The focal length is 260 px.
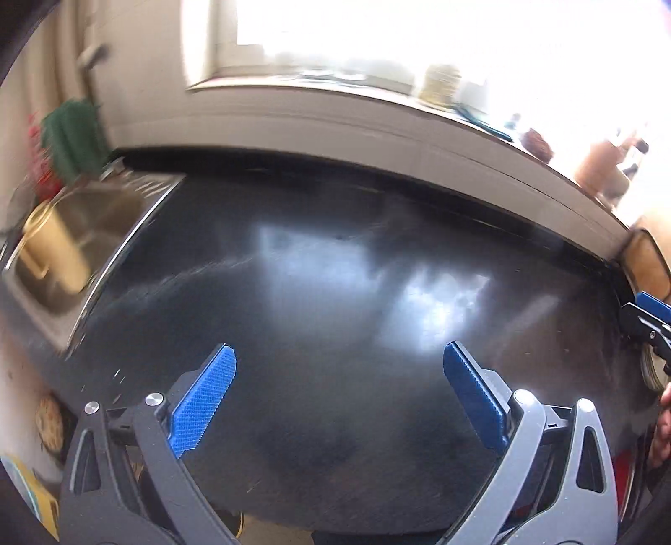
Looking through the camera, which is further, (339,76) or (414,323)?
(339,76)

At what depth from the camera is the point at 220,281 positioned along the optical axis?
0.303 metres

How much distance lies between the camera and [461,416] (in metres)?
0.237

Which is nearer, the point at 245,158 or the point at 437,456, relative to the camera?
the point at 437,456

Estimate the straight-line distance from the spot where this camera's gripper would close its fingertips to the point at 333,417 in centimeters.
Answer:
14.7

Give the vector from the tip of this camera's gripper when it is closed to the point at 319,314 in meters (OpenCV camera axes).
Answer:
(-0.020, 0.014, 0.166)

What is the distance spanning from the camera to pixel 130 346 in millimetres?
228

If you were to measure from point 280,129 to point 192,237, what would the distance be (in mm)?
241

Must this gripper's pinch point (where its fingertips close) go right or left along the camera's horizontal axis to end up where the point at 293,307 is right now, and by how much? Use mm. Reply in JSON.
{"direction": "left", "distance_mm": 51}

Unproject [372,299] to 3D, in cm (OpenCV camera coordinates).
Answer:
(4.5, 3.3, 31.9)

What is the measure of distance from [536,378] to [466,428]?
0.500 ft

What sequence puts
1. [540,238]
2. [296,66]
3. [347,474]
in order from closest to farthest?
[347,474], [296,66], [540,238]

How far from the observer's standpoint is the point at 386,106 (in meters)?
0.341

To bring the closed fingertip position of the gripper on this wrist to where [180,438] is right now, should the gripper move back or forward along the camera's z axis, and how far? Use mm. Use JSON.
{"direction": "back", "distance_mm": 73}

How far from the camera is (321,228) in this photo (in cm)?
38.1

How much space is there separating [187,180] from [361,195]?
0.343 meters

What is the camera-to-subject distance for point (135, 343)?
23.2 cm

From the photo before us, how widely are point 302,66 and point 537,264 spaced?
591mm

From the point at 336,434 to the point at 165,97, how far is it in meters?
0.633

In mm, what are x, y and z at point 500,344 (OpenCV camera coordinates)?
(231, 102, 300)

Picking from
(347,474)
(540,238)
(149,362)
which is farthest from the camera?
(540,238)

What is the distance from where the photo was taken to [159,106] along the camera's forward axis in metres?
0.358

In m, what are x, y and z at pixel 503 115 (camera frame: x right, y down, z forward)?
(0.299, -0.284, 0.327)

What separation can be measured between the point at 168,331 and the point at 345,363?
0.209 m

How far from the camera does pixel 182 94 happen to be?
0.343 metres

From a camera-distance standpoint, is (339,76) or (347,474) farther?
(339,76)

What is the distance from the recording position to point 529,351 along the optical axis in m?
0.296
